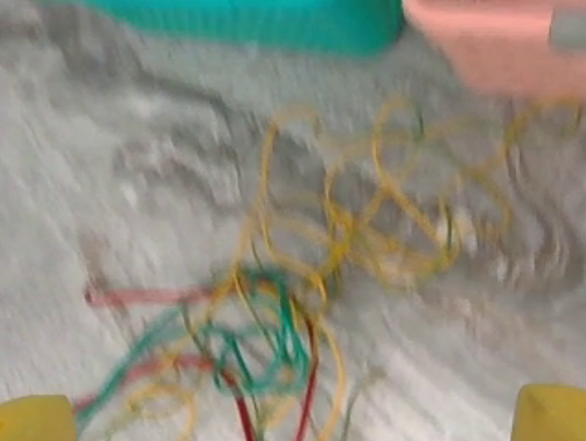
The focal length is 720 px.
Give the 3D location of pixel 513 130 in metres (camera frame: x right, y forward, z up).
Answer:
(0.106, 0.346, 0.044)

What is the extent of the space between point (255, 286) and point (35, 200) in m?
0.182

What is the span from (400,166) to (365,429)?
127 millimetres

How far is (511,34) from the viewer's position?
10.72 inches

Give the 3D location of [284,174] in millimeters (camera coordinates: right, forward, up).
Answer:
(-5, 392, 26)

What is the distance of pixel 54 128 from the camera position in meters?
0.488

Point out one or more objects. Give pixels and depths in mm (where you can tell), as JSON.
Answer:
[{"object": "cables", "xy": [279, 318]}, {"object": "teal basket", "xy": [210, 2], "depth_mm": 316}]

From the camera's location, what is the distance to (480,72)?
329 millimetres

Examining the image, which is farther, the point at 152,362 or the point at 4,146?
the point at 4,146

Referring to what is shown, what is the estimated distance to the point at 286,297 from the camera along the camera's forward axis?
36.0cm

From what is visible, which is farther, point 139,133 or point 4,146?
point 4,146

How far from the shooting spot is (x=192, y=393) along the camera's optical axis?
1.198 ft

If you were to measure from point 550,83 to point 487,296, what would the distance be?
9.8 cm

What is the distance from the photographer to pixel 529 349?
30.7 centimetres

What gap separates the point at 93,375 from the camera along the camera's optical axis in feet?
1.297

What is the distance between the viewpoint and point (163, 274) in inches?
15.81

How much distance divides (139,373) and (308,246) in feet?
0.365

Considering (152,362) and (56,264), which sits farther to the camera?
(56,264)
